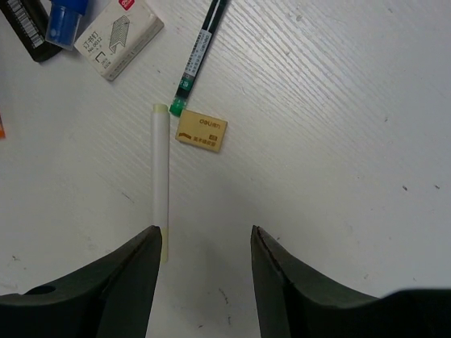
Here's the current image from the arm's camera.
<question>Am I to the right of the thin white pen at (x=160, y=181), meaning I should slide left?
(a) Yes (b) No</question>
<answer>(a) Yes</answer>
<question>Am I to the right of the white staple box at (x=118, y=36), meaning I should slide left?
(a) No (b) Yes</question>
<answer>(b) Yes</answer>
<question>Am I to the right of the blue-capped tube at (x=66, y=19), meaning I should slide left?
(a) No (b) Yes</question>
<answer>(b) Yes</answer>
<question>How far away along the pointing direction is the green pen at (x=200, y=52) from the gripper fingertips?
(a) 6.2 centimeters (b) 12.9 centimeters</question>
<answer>(b) 12.9 centimeters</answer>
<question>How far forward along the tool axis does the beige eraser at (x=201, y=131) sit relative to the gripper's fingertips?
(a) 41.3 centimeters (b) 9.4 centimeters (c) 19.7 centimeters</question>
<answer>(b) 9.4 centimeters</answer>
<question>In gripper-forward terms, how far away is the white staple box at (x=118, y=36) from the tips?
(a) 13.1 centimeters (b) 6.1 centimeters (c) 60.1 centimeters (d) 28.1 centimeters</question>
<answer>(a) 13.1 centimeters</answer>
